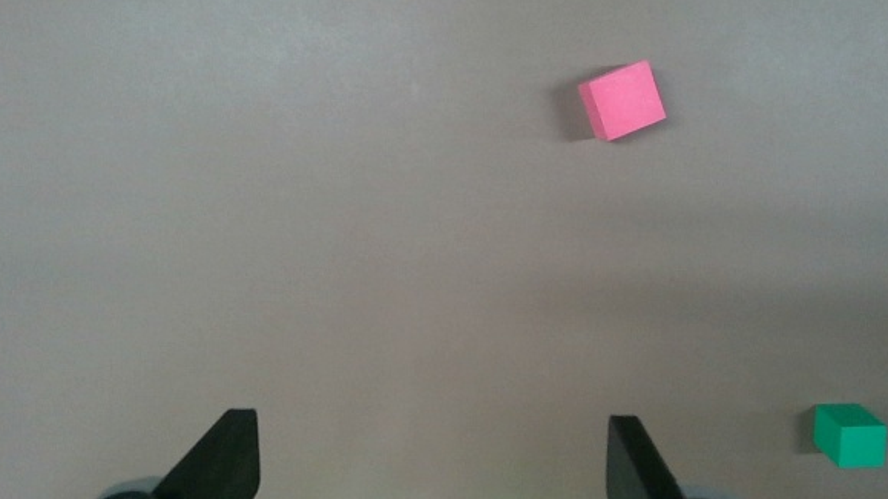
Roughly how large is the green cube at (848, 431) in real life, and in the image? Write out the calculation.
Actual size ≈ 7.0 cm
Edge pixels: (848, 404), (848, 469)
Size in pixels = 469 − 404 = 65 px
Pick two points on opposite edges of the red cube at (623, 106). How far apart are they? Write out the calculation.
Actual size ≈ 6.1 cm
Edge pixels: (611, 71), (633, 132)
Size in pixels = √((633 − 611)² + (132 − 71)²) = 65 px
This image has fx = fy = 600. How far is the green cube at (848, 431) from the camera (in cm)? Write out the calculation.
Distance from the camera = focal length × actual size / size in pixels = 600 × 7.0 / 65 = 64.6 cm
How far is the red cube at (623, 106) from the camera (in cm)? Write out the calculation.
Distance from the camera = focal length × actual size / size in pixels = 600 × 6.1 / 65 = 56.3 cm
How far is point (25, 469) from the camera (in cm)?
71.2
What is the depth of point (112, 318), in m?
0.675
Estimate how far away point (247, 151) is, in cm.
63.7
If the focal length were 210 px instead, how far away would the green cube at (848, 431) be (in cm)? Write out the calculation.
Distance from the camera = focal length × actual size / size in pixels = 210 × 7.0 / 65 = 22.6 cm
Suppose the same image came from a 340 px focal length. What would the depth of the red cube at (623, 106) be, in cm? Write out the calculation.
Distance from the camera = focal length × actual size / size in pixels = 340 × 6.1 / 65 = 31.9 cm
